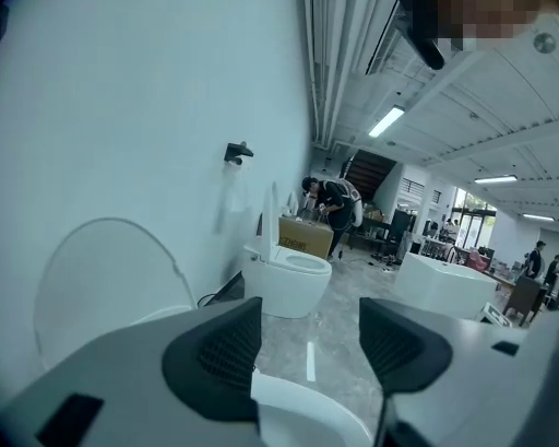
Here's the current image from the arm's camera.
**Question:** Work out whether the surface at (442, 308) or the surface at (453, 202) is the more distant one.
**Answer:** The surface at (453, 202).

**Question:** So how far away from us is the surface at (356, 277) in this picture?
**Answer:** 2.21 m.

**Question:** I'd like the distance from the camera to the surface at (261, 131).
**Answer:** 1.20 m.

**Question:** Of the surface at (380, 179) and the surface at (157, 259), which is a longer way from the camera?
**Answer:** The surface at (380, 179).

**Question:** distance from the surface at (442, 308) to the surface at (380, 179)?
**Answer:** 4.05 m.

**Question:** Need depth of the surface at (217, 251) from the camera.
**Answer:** 1.10 m.

